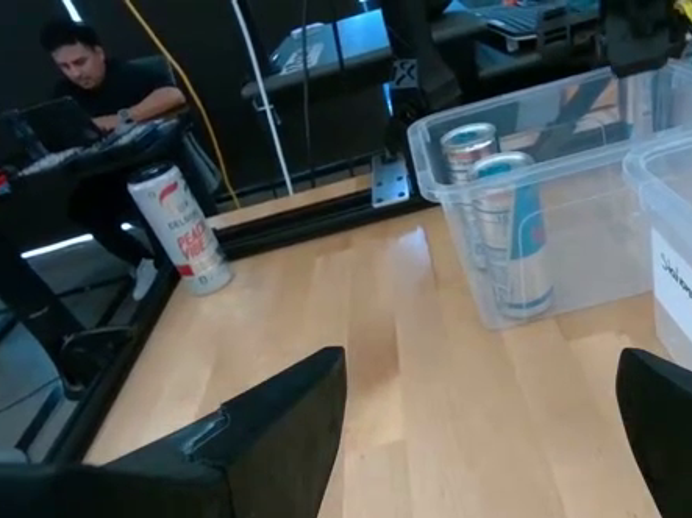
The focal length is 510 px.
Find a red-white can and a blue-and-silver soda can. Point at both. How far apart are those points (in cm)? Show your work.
Red-white can: pixel (158, 186), depth ~ 55.2 cm
Blue-and-silver soda can: pixel (508, 205), depth ~ 37.2 cm
Gap across the image ~ 35.6 cm
Depth gap = 55.2 - 37.2 = 18.0 cm
Straight-line distance = sqrt(gap across the image**2 + depth gap**2) = sqrt(35.6**2 + 18.0**2) = 39.9 cm
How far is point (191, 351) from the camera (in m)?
0.533
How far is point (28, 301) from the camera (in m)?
1.880
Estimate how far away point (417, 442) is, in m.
0.369
